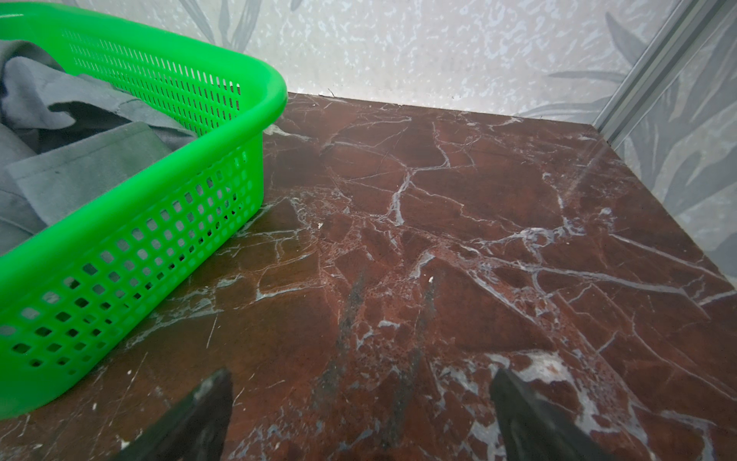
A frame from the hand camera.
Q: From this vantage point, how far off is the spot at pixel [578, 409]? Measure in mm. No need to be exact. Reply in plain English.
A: It's about 150 mm away.
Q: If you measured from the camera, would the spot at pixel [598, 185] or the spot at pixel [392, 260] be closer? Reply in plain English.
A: The spot at pixel [392, 260] is nearer.
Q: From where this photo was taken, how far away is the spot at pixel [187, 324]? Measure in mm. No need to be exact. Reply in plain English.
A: Maybe 170 mm.
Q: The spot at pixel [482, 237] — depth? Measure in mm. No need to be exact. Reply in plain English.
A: The camera is 228 mm from the spot at pixel [482, 237].
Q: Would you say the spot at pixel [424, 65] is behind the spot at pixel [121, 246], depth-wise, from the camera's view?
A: yes
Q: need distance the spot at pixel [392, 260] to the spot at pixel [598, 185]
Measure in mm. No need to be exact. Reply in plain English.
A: About 252 mm.
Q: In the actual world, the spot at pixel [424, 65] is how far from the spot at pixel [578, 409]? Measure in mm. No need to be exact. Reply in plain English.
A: Best guess: 399 mm.
